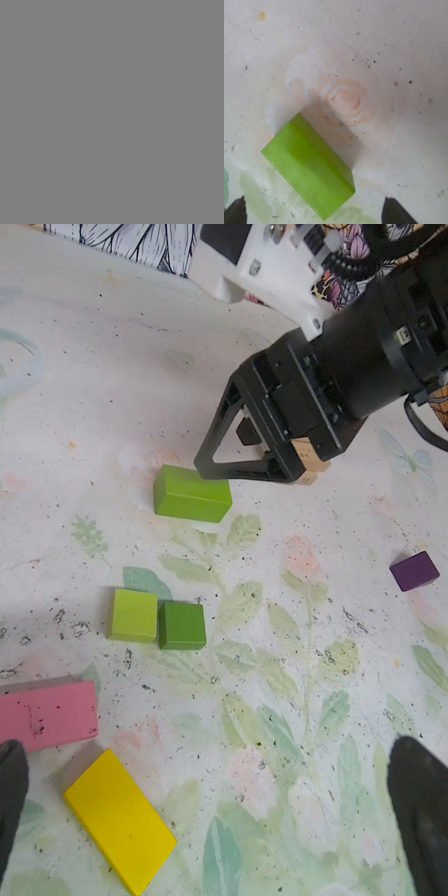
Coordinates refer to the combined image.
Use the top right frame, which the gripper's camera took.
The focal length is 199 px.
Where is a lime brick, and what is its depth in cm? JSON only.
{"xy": [308, 166], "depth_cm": 12.8}
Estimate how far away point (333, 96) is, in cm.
15.2
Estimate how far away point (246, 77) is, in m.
0.157
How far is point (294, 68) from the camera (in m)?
0.153
